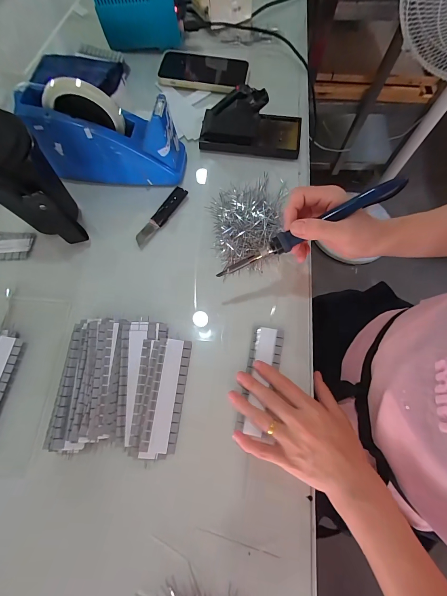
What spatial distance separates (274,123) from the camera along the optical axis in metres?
0.457

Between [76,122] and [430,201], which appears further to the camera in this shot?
[430,201]

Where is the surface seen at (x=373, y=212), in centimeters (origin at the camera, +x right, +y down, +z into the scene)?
(74.1, -42.0, 137.2)

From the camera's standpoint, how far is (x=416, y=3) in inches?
21.64

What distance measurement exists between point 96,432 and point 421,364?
331 mm

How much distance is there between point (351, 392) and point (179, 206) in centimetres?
35.3

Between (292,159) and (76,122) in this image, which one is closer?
(76,122)

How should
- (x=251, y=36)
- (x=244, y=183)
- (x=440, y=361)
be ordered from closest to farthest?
(x=440, y=361) → (x=244, y=183) → (x=251, y=36)

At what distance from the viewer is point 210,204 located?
1.373ft

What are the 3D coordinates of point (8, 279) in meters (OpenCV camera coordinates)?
(-0.297, -0.025, 0.384)

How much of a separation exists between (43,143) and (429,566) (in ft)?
2.063

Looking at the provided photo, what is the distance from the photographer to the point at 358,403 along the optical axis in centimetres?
36.5

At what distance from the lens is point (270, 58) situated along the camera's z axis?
525mm

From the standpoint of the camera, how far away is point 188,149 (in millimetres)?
457

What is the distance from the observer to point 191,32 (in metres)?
0.530

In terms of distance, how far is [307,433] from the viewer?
0.282m

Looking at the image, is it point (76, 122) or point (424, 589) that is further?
point (76, 122)

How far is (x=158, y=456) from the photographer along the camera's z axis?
305 mm

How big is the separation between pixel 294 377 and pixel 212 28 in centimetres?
64.3

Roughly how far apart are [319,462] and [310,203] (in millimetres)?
265

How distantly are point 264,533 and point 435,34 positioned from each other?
931mm

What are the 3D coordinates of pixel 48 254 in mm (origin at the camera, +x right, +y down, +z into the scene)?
(-252, -63, 400)

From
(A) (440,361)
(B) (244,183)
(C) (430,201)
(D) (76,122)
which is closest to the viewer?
(A) (440,361)
